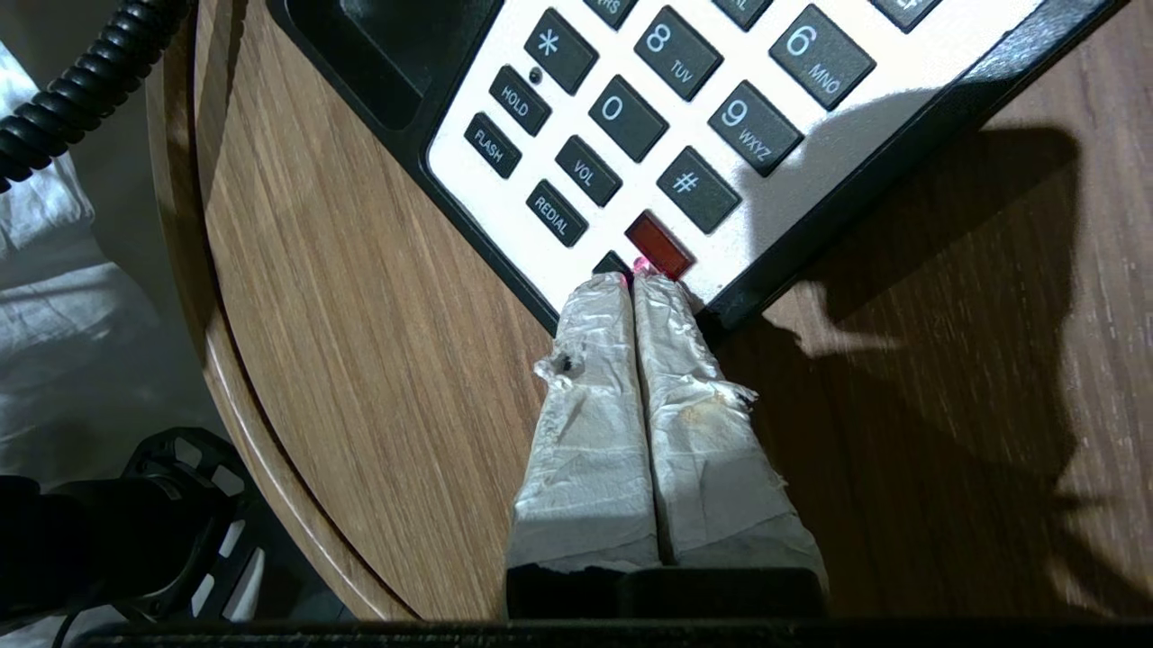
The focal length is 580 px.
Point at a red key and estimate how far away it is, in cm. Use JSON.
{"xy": [661, 245], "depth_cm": 11.7}
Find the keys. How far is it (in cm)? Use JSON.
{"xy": [685, 53], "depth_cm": 10.2}
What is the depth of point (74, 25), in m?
0.330
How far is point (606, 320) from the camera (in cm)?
10.5
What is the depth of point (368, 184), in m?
0.187
